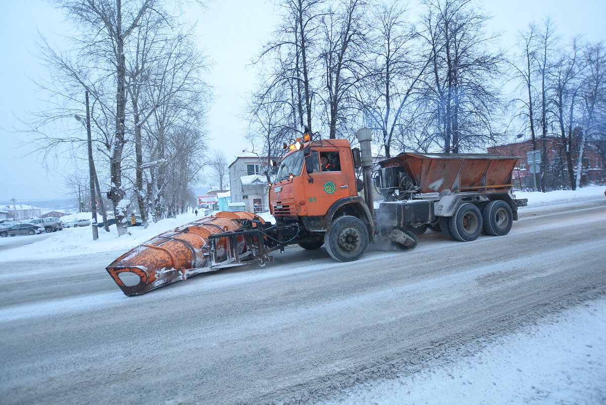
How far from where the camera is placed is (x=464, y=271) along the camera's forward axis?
18.3 ft

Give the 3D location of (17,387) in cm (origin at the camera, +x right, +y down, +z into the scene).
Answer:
(-261, 169, 275)

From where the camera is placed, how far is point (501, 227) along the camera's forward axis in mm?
9148

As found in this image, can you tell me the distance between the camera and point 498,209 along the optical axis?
361 inches

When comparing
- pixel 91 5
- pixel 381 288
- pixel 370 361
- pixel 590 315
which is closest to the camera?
pixel 370 361

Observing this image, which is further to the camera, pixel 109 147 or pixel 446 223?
pixel 109 147

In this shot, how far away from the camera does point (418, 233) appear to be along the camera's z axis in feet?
32.6

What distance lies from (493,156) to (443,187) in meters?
2.14

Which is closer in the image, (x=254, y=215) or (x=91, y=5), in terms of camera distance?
(x=254, y=215)

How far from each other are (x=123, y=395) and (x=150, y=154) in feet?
63.7

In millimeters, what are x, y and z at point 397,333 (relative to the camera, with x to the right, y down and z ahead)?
(1059, 1480, 3383)

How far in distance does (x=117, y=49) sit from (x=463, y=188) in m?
15.9

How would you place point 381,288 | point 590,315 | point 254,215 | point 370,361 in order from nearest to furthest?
point 370,361 < point 590,315 < point 381,288 < point 254,215

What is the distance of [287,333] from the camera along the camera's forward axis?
352 cm

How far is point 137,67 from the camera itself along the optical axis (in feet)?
48.2

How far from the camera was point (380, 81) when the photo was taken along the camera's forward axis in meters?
14.4

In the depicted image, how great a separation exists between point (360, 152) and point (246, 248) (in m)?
3.73

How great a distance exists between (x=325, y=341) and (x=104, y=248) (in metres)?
11.4

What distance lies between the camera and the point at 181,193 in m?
40.4

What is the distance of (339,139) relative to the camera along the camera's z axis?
6.99 m

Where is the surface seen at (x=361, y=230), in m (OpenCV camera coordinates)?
(1.36, 0.65, 7.05)

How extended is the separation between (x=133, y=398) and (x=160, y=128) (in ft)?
68.1

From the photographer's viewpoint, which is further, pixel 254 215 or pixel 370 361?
pixel 254 215
